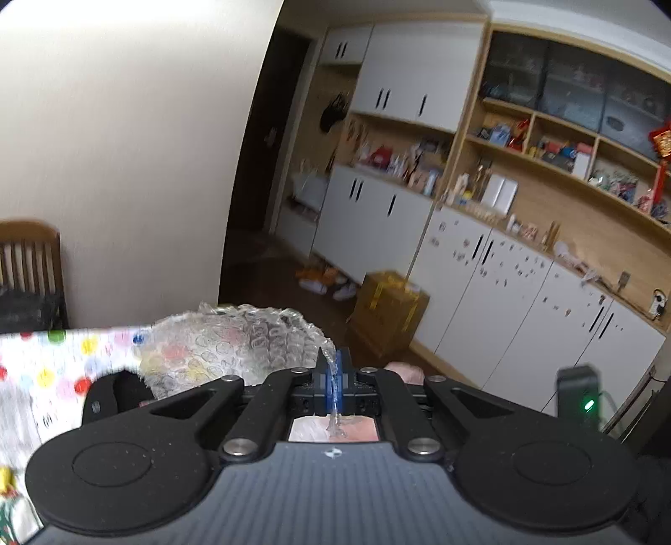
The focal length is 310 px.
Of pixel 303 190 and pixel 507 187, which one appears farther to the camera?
pixel 303 190

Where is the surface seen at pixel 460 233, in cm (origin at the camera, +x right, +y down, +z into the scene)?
(77.2, -28.0, 176.6)

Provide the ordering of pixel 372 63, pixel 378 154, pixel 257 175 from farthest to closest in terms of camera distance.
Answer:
pixel 257 175 > pixel 378 154 > pixel 372 63

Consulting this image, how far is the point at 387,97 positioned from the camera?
201.2 cm

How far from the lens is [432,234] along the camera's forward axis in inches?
75.12

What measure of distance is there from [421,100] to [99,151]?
1900 mm

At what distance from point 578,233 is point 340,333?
5.533ft

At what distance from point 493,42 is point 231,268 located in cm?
264.3

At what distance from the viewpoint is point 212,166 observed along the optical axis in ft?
3.79

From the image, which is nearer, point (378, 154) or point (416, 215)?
point (416, 215)

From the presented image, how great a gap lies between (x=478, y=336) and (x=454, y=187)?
95.3 centimetres

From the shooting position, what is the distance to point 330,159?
259.1 cm

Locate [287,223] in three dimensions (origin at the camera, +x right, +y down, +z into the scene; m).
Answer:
(-0.443, -0.567, 3.092)

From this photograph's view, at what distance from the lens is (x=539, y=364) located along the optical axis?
1.43 m

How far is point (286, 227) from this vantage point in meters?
3.12

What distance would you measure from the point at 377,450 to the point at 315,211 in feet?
9.61

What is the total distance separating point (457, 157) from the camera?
1.76 metres

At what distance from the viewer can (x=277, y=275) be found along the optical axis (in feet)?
8.59

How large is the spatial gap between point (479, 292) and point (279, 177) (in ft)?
7.36

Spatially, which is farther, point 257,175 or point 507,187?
point 257,175

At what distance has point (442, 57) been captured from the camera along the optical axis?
162.6 centimetres

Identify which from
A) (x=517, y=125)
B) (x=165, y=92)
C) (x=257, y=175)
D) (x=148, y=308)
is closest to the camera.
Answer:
(x=165, y=92)

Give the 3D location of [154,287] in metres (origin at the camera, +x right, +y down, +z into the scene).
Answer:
(-0.786, 0.033, 1.228)
